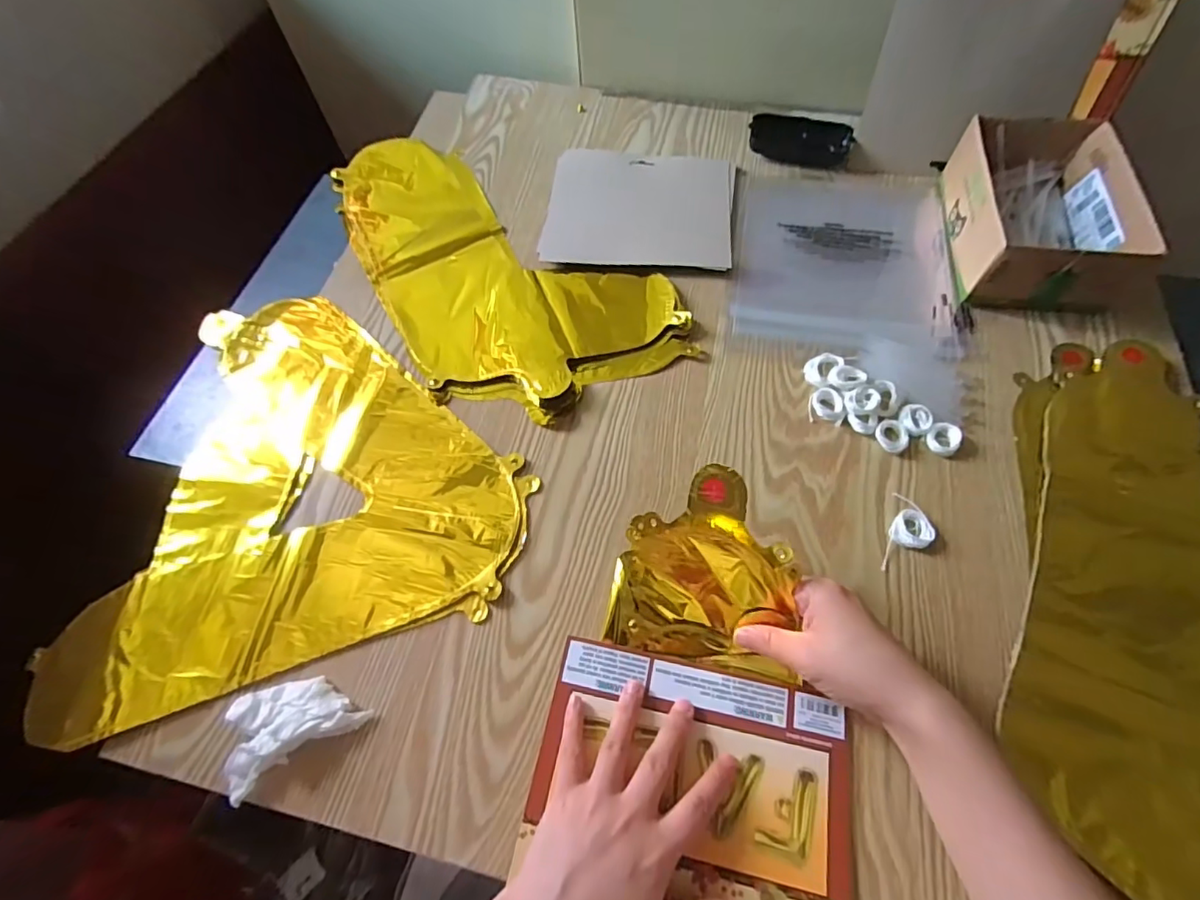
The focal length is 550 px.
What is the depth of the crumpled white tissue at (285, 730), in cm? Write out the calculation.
Edge pixels: (229, 803), (372, 711)
Actual span: about 11.2 cm
Apparent span = sqrt((372 - 229)^2 + (803 - 711)^2) = 170 px
Distance from the camera = focal length * actual span / apparent span = 550 * 11.2 / 170 = 36.2 cm
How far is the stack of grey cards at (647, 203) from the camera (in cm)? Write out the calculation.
Edge pixels: (547, 204), (731, 217)
Actual span: about 19.6 cm
Apparent span = sqrt((731 - 547)^2 + (217 - 204)^2) = 184 px
Distance from the camera = focal length * actual span / apparent span = 550 * 19.6 / 184 = 58.6 cm
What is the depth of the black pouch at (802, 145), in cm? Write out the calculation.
Edge pixels: (748, 125), (855, 143)
Actual span: about 12.2 cm
Apparent span = sqrt((855 - 748)^2 + (143 - 125)^2) = 109 px
Distance from the camera = focal length * actual span / apparent span = 550 * 12.2 / 109 = 61.6 cm
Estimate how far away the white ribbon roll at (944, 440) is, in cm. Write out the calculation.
Edge pixels: (924, 439), (963, 439)
Actual span: about 3.1 cm
Apparent span = 963 - 924 = 39 px
Distance from the camera = focal length * actual span / apparent span = 550 * 3.1 / 39 = 43.7 cm
